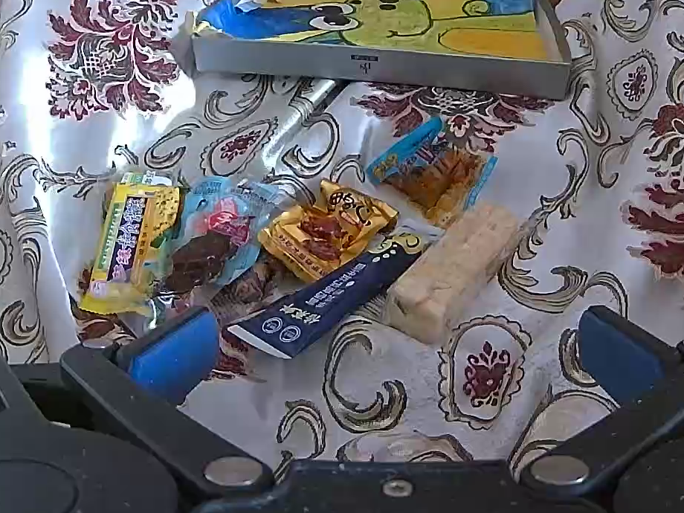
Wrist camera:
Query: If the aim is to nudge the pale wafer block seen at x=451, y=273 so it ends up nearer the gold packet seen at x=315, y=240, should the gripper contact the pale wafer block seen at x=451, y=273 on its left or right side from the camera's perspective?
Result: Right.
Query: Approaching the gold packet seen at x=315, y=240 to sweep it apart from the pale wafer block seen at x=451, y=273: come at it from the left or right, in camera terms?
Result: Right.
